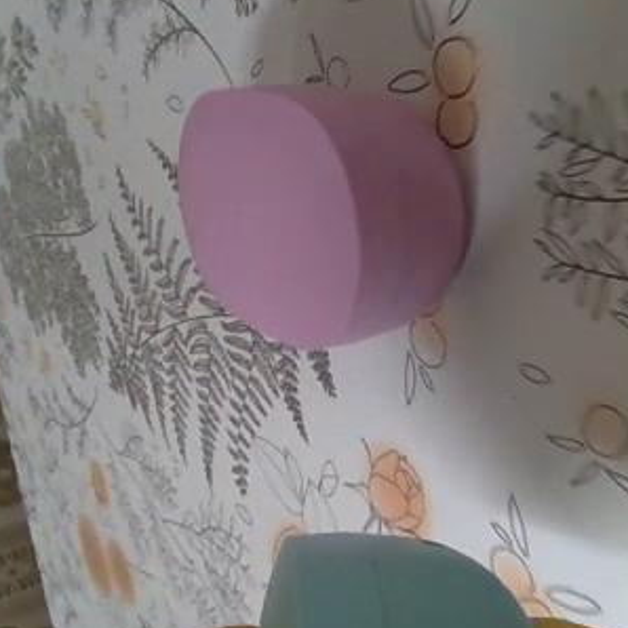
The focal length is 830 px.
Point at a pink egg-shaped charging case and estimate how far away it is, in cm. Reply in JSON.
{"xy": [323, 194], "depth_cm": 11.7}
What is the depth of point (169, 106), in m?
0.209
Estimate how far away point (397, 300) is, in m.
0.126
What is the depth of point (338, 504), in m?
0.184
